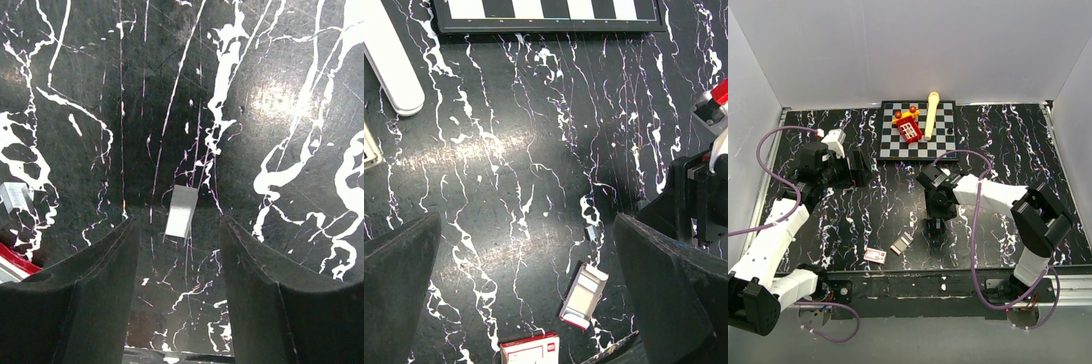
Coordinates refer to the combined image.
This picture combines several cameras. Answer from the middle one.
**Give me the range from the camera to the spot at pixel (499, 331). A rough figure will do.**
33 centimeters

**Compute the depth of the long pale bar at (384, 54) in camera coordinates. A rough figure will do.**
25 centimeters

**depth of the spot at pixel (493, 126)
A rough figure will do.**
34 centimeters

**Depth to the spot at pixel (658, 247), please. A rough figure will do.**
10 centimeters

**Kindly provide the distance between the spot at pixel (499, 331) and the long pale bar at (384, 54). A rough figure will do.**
30 centimeters

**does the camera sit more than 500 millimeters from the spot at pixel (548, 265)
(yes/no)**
No

